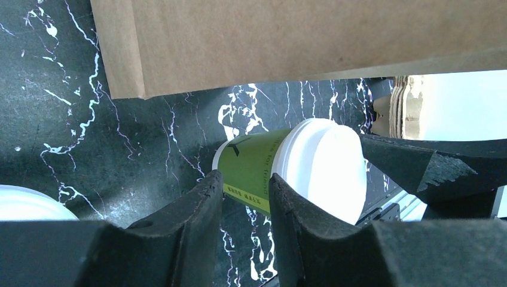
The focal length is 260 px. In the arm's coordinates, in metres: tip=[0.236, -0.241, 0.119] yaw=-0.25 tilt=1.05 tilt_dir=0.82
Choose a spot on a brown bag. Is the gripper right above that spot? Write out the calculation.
Brown bag: pixel (182, 46)
Where the gripper would land: (169, 164)
Error right in the picture ≈ -0.049 m, ignoring height (the point only appears right of the landing spot because of the viewpoint)
Error up in the picture ≈ 0.058 m
Picture right, in the arm's axes = (cos(yaw), sin(yaw)) = (cos(-0.25), sin(-0.25)) = (0.969, -0.247)
Picture up, in the arm's axes = (-sin(yaw), cos(yaw)) = (0.247, 0.969)
Move = error right × picture right + error up × picture up = -0.049 × (0.969, -0.247) + 0.058 × (0.247, 0.969) = (-0.033, 0.068) m
New position = tip + move = (0.236, -0.241) + (-0.033, 0.068) = (0.203, -0.173) m
Length of the move = √((-0.033)² + 0.068²) = 0.076 m
Lined up (within 0.02 m)? 0.076 ≥ 0.02, so no
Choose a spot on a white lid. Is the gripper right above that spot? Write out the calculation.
White lid: pixel (27, 204)
Where the gripper would land: (169, 164)
Error right in the picture ≈ -0.098 m
Error up in the picture ≈ -0.018 m
Picture right, in the arm's axes = (cos(yaw), sin(yaw)) = (cos(-0.25), sin(-0.25)) = (0.969, -0.247)
Picture up, in the arm's axes = (-sin(yaw), cos(yaw)) = (0.247, 0.969)
Move = error right × picture right + error up × picture up = -0.098 × (0.969, -0.247) + (-0.018) × (0.247, 0.969) = (-0.099, 0.007) m
New position = tip + move = (0.236, -0.241) + (-0.099, 0.007) = (0.137, -0.234) m
Length of the move = √((-0.099)² + 0.007²) = 0.099 m
Lined up (within 0.02 m)? 0.099 ≥ 0.02, so no
